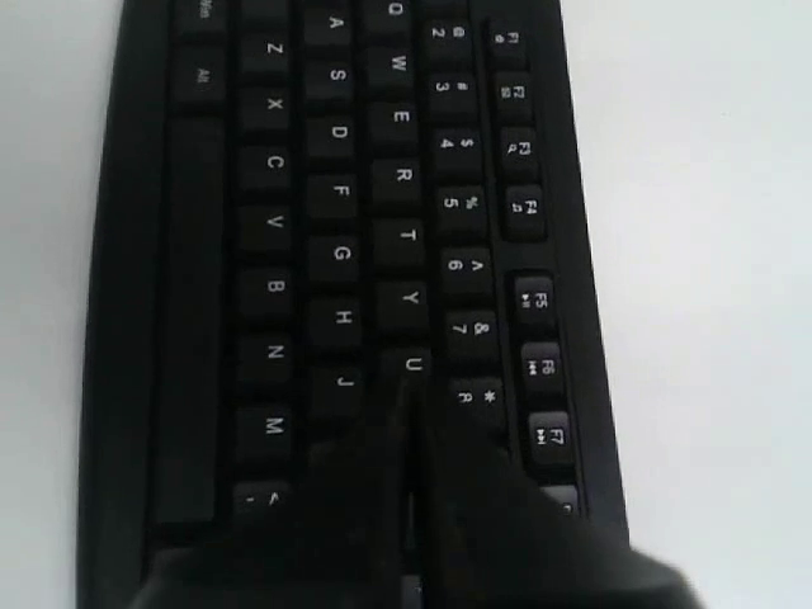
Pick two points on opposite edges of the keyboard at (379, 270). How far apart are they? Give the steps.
Real size ≈ 14.4 cm
Edges: (89, 308), (587, 244)
Apparent size = √((587 - 89)² + (308 - 244)²) = 502 px
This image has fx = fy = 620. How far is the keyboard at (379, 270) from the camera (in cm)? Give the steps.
Depth = focal length × real size / apparent size = 620 × 14.4 / 502 = 17.8 cm
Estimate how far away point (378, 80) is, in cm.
19.1
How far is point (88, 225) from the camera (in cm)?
19.4
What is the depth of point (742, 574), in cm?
18.7
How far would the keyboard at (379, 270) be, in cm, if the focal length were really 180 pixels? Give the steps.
Depth = focal length × real size / apparent size = 180 × 14.4 / 502 = 5.2 cm
